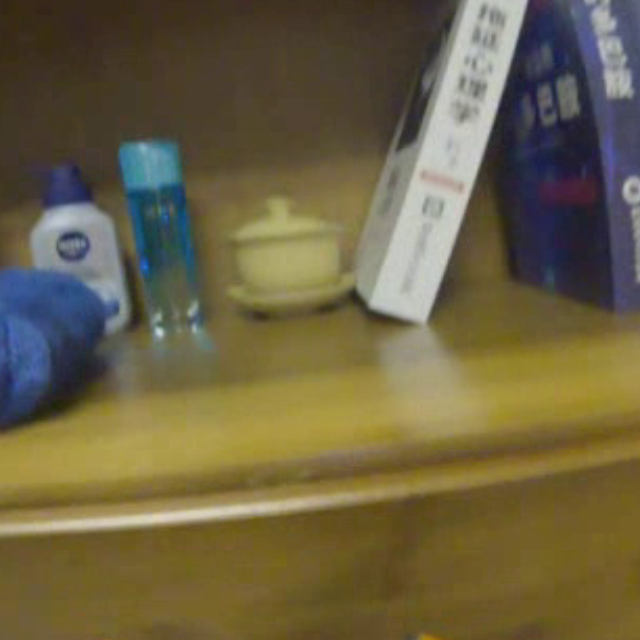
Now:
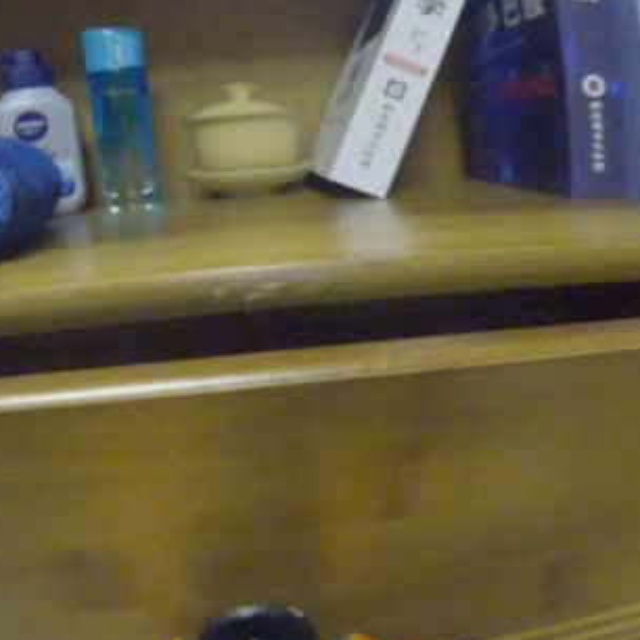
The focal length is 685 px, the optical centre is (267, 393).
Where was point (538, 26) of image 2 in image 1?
[575, 126]
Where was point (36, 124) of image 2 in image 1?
[78, 244]
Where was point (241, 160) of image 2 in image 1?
[283, 281]
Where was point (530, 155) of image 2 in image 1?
[572, 263]
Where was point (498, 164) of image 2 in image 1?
[542, 267]
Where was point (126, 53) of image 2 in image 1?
[163, 169]
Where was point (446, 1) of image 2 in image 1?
[480, 106]
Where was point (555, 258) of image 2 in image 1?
[591, 422]
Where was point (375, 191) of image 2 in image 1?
[417, 317]
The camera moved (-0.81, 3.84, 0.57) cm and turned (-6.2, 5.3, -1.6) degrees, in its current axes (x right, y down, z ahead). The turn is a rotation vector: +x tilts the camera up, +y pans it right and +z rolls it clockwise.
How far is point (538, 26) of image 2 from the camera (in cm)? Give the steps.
Match in image 1: (575, 126)
Lens distortion: too large to triangulate
Depth by eye ≈ 30.6 cm
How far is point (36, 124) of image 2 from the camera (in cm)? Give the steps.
Match in image 1: (78, 244)
Lens distortion: too large to triangulate
Depth by eye ≈ 41.5 cm
